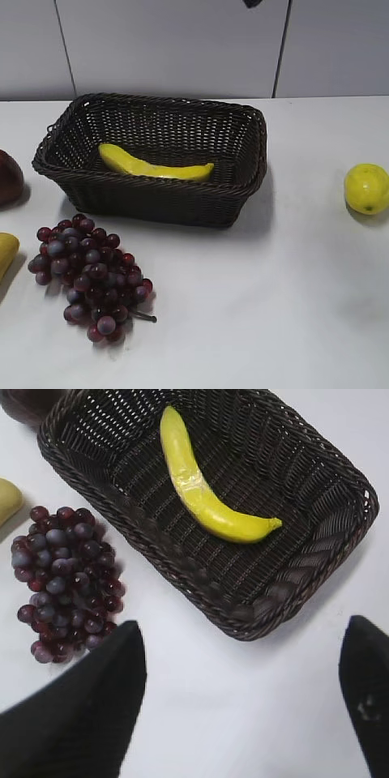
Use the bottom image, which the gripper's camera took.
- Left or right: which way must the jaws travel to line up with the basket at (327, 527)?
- right
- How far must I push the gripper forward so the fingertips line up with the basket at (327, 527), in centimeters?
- around 27.5 centimeters
